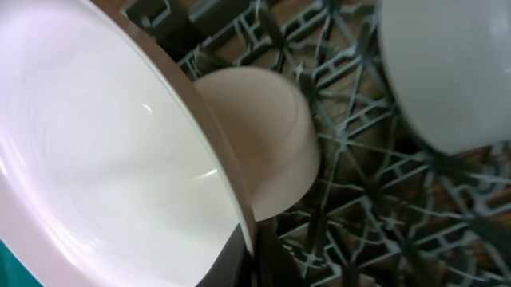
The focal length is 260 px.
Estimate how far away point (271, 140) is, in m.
0.155
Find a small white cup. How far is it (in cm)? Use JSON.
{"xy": [263, 136], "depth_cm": 15.6}
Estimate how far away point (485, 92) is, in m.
0.112
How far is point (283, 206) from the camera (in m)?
0.170
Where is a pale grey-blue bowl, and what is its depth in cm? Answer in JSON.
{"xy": [447, 72], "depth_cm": 11.5}
